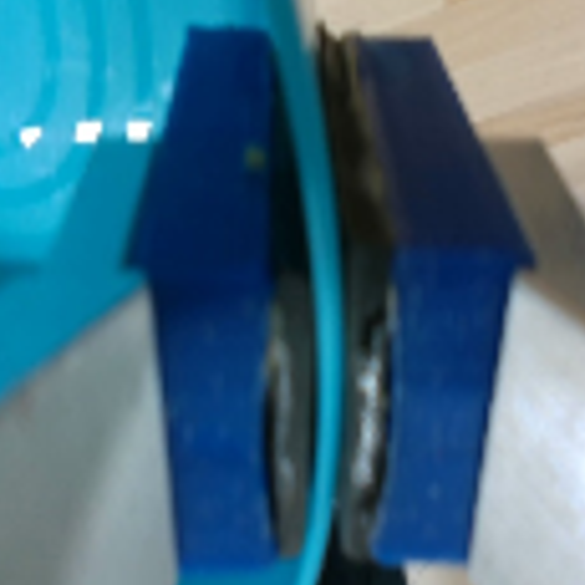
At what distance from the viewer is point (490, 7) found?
34.8cm

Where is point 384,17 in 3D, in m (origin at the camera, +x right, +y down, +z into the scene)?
(0.052, -0.117, 0.361)

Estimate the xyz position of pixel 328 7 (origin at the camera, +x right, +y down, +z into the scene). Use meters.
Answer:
(0.020, -0.122, 0.361)

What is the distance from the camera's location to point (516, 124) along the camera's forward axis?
38.4 cm

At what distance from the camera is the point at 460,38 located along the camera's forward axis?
356 millimetres

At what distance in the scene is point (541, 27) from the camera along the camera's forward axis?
35.3 centimetres

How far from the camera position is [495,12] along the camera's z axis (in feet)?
1.15

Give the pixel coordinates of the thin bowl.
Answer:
(78,206)

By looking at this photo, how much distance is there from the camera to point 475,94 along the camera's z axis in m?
0.37

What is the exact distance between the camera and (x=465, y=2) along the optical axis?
0.35 m

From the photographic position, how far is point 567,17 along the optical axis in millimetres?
351
